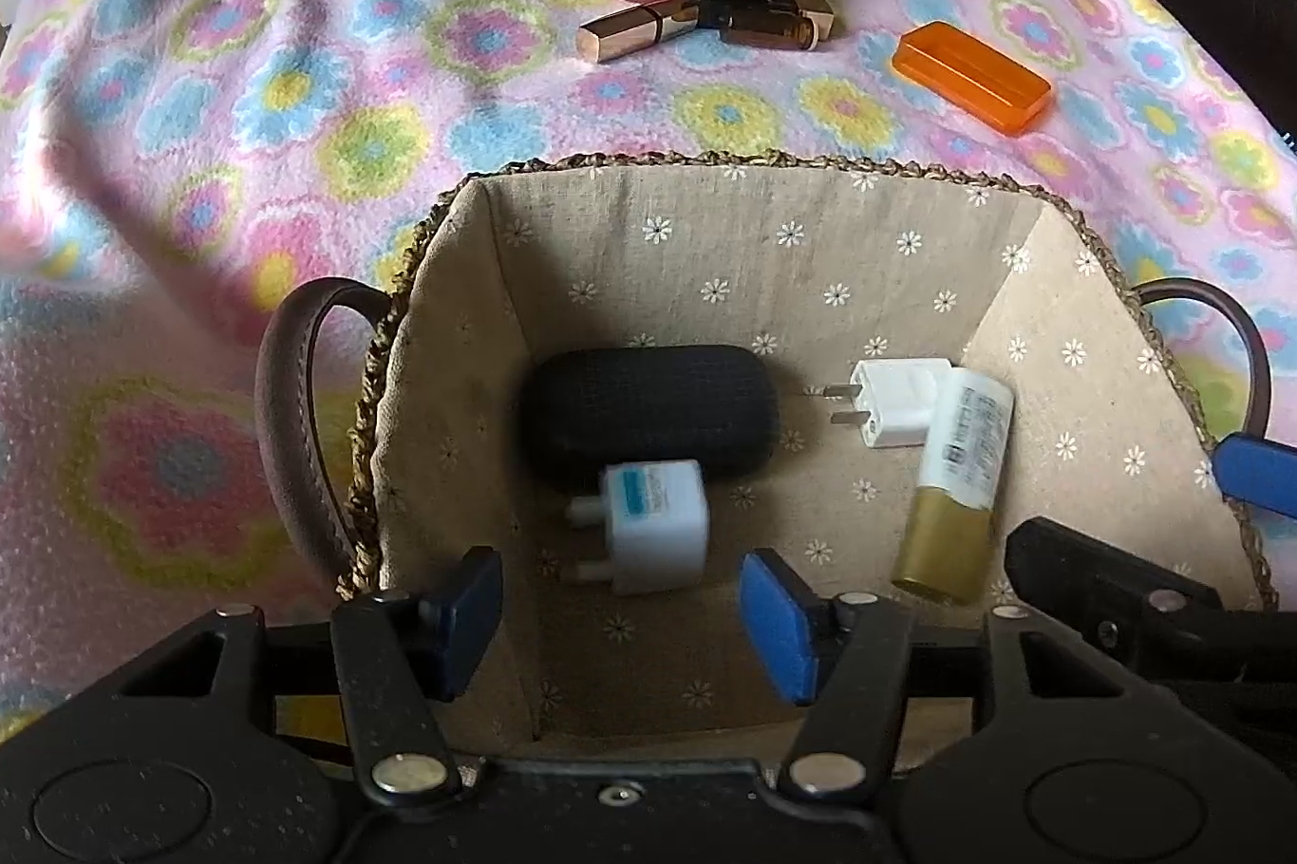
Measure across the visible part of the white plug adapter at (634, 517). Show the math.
Actual size: about 4.0 cm
Endpoints: (632, 464), (639, 592)
Size in pixels = sqrt((639 - 632)^2 + (592 - 464)^2) = 128 px
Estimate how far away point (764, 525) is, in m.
0.243
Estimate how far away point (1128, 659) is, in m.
0.089
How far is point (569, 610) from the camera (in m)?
0.220
